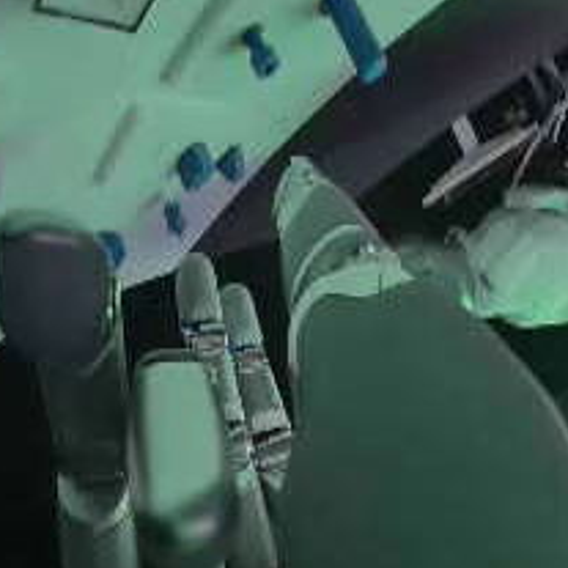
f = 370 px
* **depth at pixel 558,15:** 34.5 cm
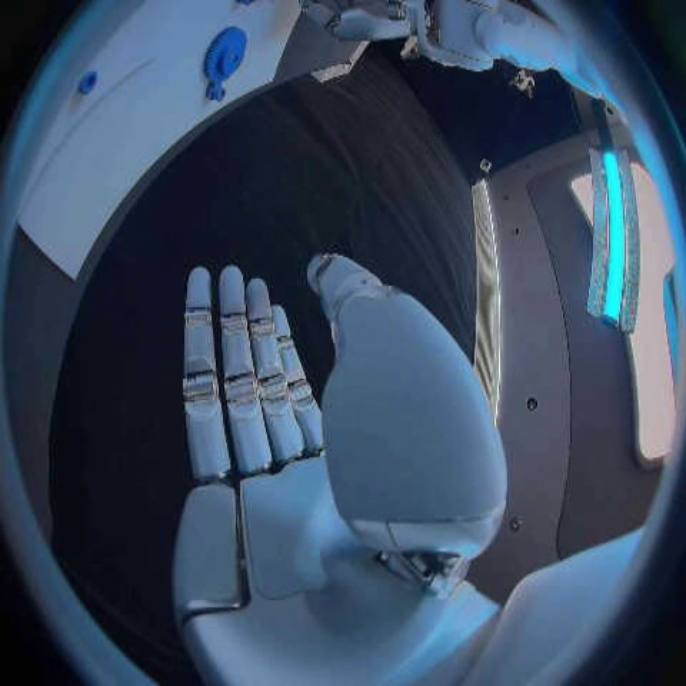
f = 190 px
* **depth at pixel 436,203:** 121.5 cm
